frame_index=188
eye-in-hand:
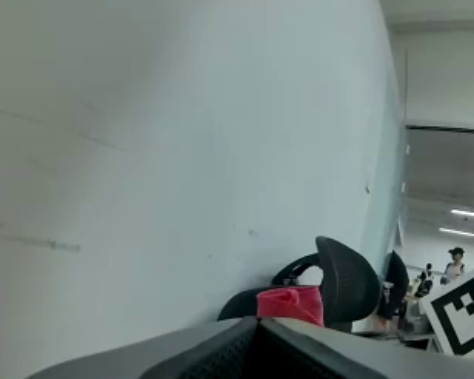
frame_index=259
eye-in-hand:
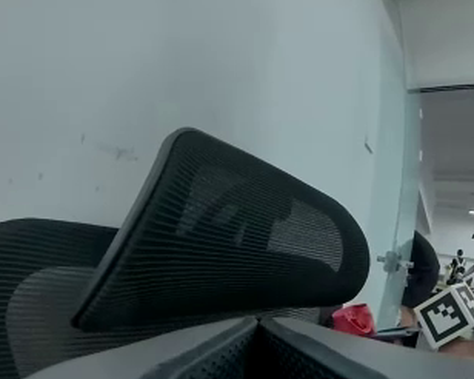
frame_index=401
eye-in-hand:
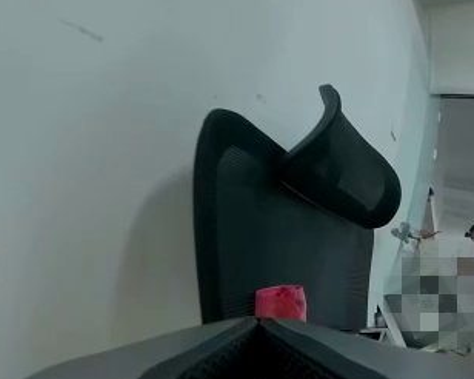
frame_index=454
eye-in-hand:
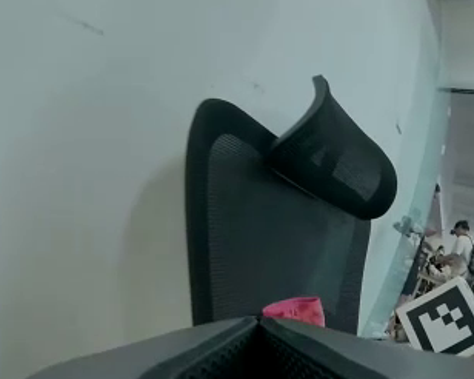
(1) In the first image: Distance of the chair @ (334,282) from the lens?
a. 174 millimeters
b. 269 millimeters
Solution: b.
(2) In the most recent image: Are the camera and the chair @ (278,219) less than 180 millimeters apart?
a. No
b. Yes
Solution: a.
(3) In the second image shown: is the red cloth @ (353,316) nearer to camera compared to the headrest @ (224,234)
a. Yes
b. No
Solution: b.
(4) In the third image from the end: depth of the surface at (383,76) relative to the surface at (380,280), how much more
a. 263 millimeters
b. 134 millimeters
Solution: a.
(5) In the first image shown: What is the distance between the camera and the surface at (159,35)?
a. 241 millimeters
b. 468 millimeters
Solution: a.
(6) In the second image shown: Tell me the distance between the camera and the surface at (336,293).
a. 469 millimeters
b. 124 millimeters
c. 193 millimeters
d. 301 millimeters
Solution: d.
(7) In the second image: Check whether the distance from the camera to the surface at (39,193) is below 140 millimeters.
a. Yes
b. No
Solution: b.
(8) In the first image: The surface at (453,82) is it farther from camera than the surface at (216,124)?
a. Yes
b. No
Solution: a.
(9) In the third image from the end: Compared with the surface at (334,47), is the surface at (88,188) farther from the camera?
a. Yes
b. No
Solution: b.
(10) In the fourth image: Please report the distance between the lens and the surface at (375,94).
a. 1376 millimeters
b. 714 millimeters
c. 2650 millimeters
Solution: b.
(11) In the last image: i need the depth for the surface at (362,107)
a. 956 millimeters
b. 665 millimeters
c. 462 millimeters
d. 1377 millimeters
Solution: b.
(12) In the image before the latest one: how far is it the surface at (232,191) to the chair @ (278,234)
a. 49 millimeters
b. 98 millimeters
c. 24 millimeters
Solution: b.
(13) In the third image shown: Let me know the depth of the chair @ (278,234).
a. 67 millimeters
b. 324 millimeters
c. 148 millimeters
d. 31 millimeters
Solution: b.
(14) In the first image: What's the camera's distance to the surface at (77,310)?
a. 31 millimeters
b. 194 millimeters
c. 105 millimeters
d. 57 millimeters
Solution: b.
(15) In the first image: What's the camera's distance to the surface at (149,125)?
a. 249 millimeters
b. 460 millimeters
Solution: a.
